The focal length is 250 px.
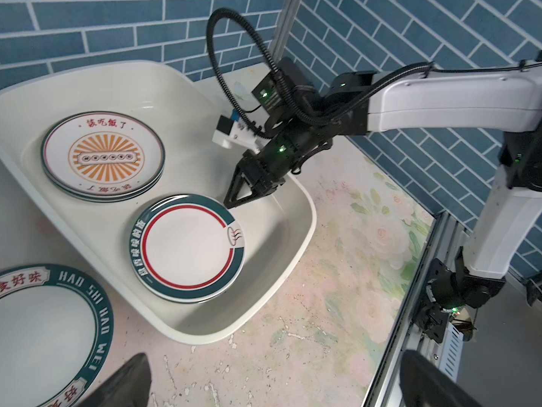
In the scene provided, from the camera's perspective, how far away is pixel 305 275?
1.598 ft

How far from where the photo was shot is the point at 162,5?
1.679 ft

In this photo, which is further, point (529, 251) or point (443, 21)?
point (529, 251)

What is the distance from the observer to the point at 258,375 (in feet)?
1.211

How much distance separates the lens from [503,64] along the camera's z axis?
0.570 m

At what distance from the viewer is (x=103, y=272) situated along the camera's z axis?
290 mm

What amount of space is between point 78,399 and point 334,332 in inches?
14.65

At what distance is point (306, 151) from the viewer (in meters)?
0.387

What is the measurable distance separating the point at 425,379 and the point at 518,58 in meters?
0.758

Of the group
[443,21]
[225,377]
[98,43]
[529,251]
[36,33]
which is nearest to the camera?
[225,377]

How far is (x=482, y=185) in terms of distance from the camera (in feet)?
2.267

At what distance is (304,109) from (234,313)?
29.4cm

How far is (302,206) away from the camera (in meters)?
0.475

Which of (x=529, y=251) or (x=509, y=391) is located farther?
(x=529, y=251)

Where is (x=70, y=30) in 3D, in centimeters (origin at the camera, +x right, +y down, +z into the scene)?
(-32.4, -26.1, 42.8)

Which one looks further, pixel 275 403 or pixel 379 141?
pixel 379 141

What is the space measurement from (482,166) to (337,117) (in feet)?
1.926

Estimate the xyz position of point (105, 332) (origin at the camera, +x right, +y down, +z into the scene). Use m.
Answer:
(-0.213, 0.155, 0.324)

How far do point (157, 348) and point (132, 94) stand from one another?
44.0 cm

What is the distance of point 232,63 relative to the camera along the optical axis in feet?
2.533

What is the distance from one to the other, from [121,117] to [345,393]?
60.3 cm

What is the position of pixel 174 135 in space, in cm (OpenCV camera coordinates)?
(-20.5, -13.1, 54.5)

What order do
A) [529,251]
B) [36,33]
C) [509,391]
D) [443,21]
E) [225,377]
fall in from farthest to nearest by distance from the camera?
[529,251] > [443,21] > [509,391] > [36,33] > [225,377]
